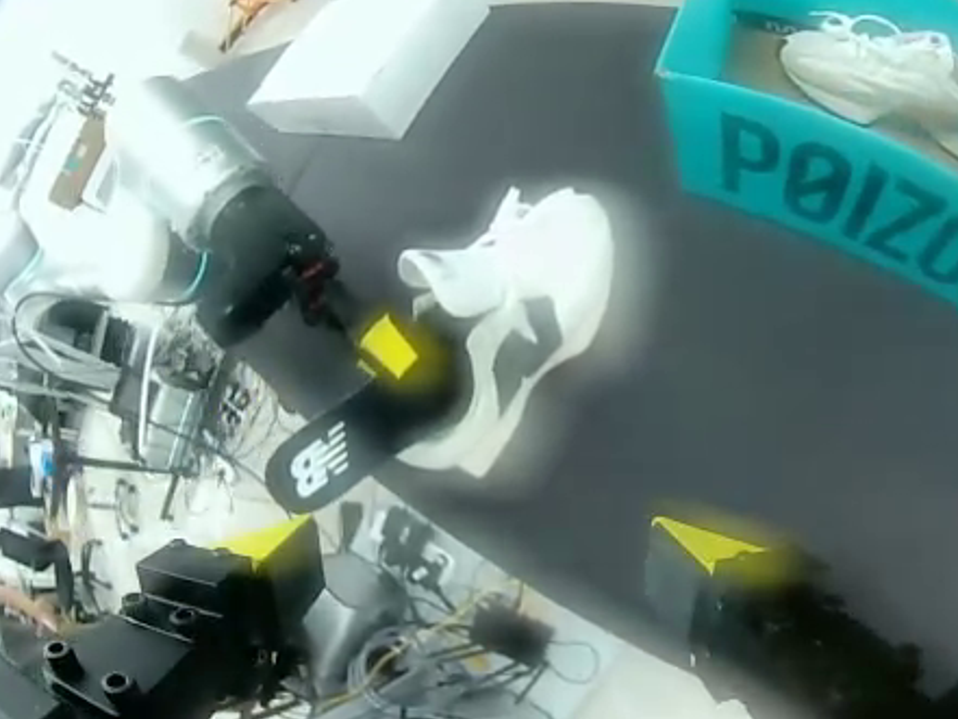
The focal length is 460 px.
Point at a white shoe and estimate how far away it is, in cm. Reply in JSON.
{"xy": [531, 279], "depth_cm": 36.8}
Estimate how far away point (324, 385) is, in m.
0.549
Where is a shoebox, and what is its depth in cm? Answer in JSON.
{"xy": [357, 77], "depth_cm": 52.5}
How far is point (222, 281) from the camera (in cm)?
28.2
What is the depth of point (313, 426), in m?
0.305
